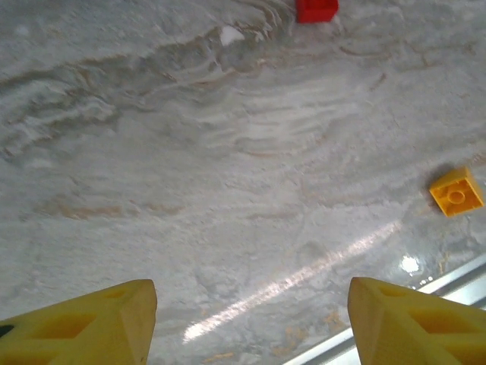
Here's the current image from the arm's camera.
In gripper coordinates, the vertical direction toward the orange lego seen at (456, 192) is down.
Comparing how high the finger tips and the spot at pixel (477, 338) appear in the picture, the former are higher.
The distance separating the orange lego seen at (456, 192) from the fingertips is 10 inches.
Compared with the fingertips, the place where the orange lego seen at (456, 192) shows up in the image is higher.
